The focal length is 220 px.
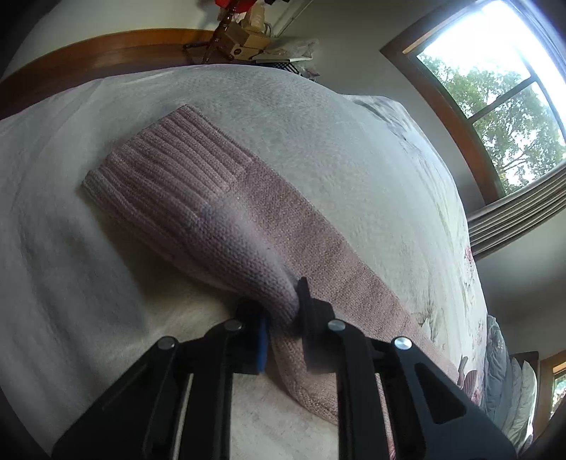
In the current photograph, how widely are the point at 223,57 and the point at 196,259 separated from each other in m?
1.981

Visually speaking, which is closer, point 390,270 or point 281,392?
point 281,392

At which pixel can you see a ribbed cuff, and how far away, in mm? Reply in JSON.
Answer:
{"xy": [169, 163], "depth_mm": 105}

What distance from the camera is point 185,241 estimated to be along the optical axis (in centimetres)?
9.3

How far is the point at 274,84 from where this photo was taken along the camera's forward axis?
238 millimetres

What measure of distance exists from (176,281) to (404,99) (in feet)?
5.774

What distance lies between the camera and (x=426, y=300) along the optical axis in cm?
24.3

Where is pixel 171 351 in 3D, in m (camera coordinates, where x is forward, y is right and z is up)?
(0.059, -0.039, -0.041)

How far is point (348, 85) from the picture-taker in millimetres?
1411

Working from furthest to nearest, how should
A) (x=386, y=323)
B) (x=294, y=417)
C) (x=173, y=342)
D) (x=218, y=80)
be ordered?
1. (x=218, y=80)
2. (x=386, y=323)
3. (x=294, y=417)
4. (x=173, y=342)

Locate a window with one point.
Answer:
(502, 88)

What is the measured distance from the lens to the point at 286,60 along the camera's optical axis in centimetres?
125.0

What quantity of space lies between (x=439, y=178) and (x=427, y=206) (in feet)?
0.980

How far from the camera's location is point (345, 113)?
0.302 meters

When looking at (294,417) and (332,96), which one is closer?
(294,417)

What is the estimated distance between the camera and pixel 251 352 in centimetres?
6.8

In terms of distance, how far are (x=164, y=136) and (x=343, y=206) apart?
16.1cm

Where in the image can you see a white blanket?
(53, 247)

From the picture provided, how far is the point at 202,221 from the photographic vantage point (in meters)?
0.094

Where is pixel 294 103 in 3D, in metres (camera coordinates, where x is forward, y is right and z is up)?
(0.236, 0.013, 0.161)
